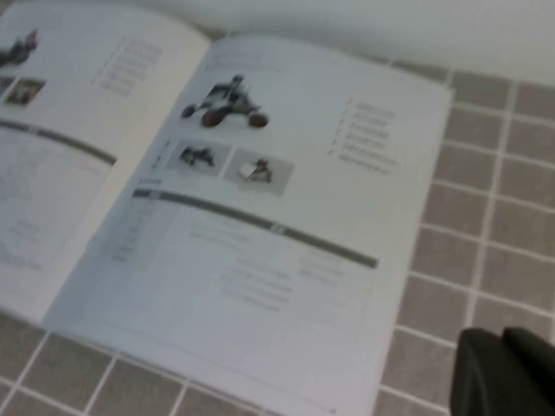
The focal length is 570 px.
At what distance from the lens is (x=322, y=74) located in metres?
0.471

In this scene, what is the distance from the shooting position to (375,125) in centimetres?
44.3

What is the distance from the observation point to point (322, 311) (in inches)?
14.27

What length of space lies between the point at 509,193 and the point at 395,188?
0.257 ft

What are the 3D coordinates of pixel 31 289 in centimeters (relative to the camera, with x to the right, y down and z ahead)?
(-16.0, 5.3, 37.6)

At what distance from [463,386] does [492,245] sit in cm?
29.6

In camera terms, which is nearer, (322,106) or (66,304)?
(66,304)

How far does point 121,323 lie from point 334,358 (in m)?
0.135

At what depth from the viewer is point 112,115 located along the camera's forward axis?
0.438m

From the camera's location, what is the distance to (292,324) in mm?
358

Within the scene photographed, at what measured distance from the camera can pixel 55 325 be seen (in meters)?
0.364

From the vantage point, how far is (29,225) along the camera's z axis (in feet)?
1.307

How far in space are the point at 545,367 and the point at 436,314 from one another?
273mm

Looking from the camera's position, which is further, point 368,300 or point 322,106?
point 322,106

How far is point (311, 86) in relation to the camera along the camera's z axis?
46.5 centimetres

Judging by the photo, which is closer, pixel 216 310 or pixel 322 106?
pixel 216 310

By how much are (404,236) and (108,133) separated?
0.228 meters

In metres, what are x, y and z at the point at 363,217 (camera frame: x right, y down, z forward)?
(0.059, 0.007, 0.399)

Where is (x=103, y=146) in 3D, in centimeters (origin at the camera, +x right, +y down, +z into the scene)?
(-12.9, -4.5, 42.6)

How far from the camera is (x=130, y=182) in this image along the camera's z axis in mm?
416

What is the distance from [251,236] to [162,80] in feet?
0.517
